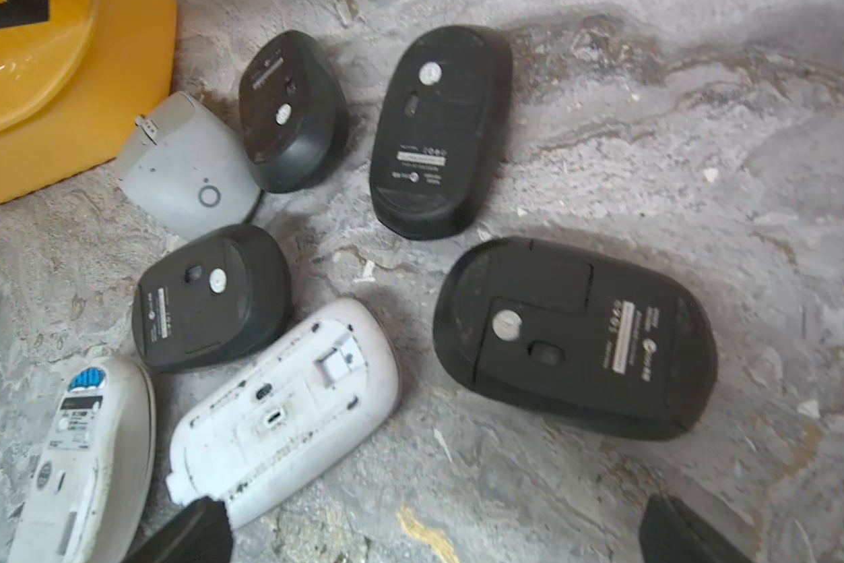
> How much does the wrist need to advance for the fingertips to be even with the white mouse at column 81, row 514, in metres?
0.062 m ahead.
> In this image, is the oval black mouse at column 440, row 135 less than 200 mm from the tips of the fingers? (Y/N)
Y
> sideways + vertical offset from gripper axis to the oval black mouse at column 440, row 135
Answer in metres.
Go 0.001 m to the left and 0.046 m up.
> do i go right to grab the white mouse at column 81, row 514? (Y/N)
N
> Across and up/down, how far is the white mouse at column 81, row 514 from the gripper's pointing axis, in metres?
To center the white mouse at column 81, row 514 on the tool axis, the gripper moves 0.151 m to the left and 0.086 m down.
